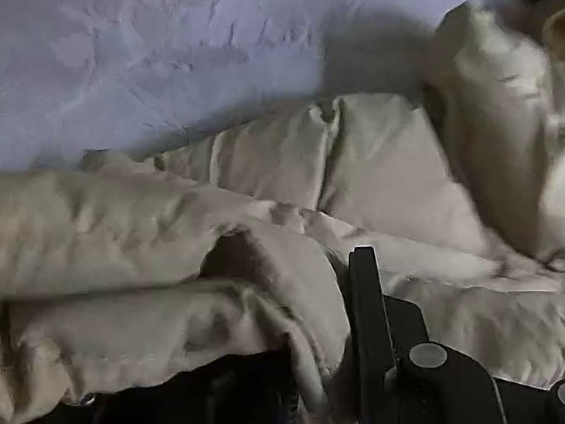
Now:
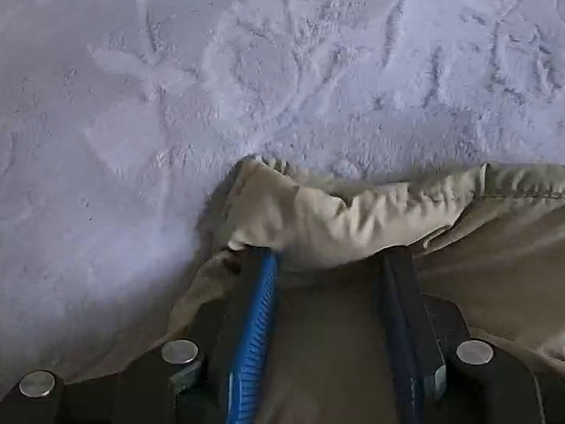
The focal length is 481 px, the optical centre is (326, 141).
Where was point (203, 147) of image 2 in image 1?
[119, 60]
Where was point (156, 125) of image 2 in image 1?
[96, 49]
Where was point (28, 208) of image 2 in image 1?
[30, 86]
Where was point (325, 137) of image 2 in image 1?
[173, 59]
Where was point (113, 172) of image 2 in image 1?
[75, 70]
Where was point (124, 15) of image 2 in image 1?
out of view
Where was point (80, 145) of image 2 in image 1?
[58, 57]
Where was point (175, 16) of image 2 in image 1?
out of view
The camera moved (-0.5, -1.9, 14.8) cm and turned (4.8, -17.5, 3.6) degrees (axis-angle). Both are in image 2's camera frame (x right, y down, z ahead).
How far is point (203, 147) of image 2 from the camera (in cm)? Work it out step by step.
Match in image 1: (119, 60)
Lens distortion: too large to triangulate
Depth by eye: about 11.9 cm
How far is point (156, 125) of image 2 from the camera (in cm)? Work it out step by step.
Match in image 1: (96, 49)
Lens distortion: too large to triangulate
Depth by eye: about 12.2 cm
